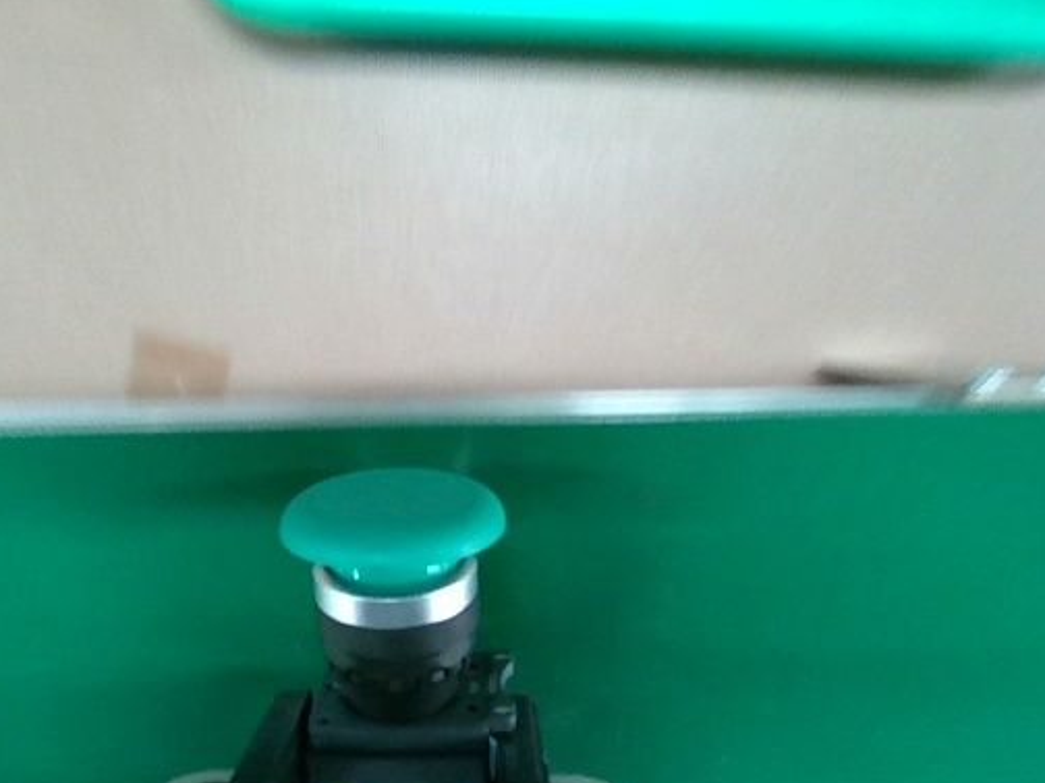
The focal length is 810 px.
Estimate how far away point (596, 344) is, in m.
0.23
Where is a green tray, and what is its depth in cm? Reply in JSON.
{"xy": [886, 5], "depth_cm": 19.7}
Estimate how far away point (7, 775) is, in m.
0.19
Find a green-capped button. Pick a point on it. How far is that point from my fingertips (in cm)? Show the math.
Where the fingertips would meet: at (408, 744), depth ≈ 16.4 cm
Green-capped button: at (388, 531), depth ≈ 13.6 cm
Ahead = object depth - fingertip depth = 13.6 - 16.4 = -2.8 cm
Right of the fingertips ≈ -0.1 cm
Down from the fingertips ≈ -4.7 cm
Straight-line distance = sqrt(ahead^2 + right^2 + down^2) = sqrt((-2.8)^2 + (-0.1)^2 + (-4.7)^2) = 5.5 cm
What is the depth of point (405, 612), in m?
0.13
